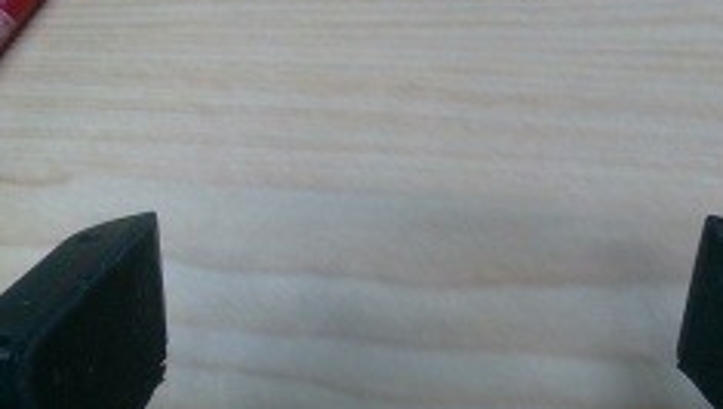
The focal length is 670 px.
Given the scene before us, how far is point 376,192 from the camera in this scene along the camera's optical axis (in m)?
0.13

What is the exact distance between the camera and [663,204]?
0.12 meters

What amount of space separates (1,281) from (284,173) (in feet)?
0.20

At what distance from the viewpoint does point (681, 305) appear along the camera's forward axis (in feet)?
0.38

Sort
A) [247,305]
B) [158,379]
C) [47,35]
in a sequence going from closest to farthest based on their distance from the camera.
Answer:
[158,379]
[247,305]
[47,35]

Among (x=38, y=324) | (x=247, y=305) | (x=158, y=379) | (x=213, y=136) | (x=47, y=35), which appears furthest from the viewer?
(x=47, y=35)

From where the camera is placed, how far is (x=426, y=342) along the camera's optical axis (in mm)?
116

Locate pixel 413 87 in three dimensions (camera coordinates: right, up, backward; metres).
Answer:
(0.011, 0.025, -0.147)

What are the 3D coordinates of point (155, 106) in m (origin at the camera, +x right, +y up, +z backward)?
(-0.047, 0.023, -0.153)

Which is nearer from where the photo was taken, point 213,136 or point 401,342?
point 401,342

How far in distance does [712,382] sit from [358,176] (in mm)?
73

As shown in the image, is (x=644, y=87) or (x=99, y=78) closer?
(x=644, y=87)

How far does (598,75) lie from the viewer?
14.3 centimetres

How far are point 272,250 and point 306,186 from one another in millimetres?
16

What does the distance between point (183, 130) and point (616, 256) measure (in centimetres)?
9.4

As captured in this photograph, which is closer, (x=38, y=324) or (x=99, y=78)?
(x=38, y=324)

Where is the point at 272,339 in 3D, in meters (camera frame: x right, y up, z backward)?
(-0.016, -0.024, -0.120)

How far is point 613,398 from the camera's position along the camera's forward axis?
0.11m

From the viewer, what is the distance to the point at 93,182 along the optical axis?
0.14 meters

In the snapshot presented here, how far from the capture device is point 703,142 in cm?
13.1

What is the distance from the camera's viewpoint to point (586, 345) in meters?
0.11

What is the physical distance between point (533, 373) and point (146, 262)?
0.07m

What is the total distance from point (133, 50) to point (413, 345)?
0.10m
